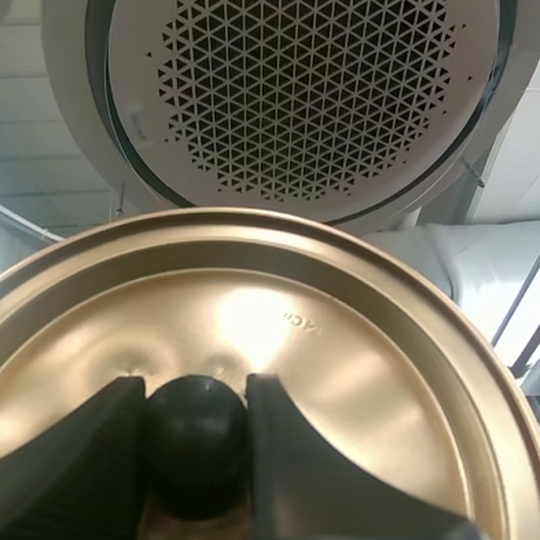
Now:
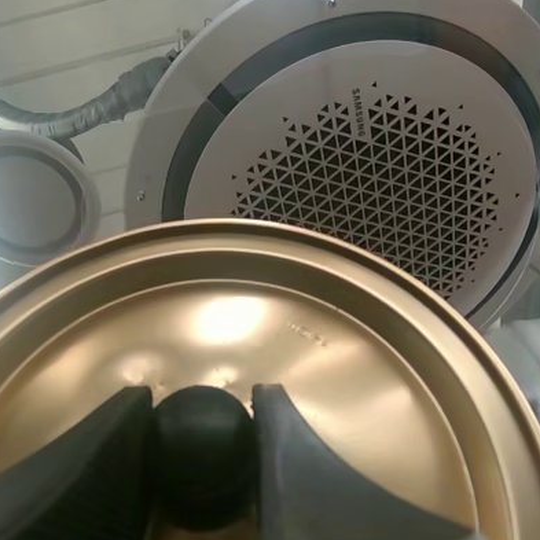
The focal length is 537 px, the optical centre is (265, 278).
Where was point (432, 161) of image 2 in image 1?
[395, 16]
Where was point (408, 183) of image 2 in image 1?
[365, 36]
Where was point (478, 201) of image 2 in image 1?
[430, 75]
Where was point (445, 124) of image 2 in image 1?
out of view
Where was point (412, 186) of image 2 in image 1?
[369, 40]
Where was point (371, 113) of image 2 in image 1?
out of view
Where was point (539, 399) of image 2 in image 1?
hidden
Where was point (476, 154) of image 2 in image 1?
[441, 20]
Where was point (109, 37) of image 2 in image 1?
out of view
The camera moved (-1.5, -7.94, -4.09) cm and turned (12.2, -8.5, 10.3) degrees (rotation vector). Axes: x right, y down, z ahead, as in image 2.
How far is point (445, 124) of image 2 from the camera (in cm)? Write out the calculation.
Match in image 1: out of view, so can't triangulate
Depth by eye ~ 97.1 cm
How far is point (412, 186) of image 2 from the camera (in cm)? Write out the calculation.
Match in image 1: (369, 40)
Lens distortion: small
Corrected for the turn = (369, 40) rotated by (-12.2, 8.5, -10.3) degrees = (410, 140)
Parallax in y = 140 - 186 = -46 px
Pixels from centre = 140 - 278 = -138 px
Depth = (focal length * move down - pixels from centre * move ahead) / parallax = (537 * (-7.94) - (-138) * (-4.09)) / (-46) = (-4263.78 - 564.42) / (-46) = -4828.2 / (-46) = 105.0 cm
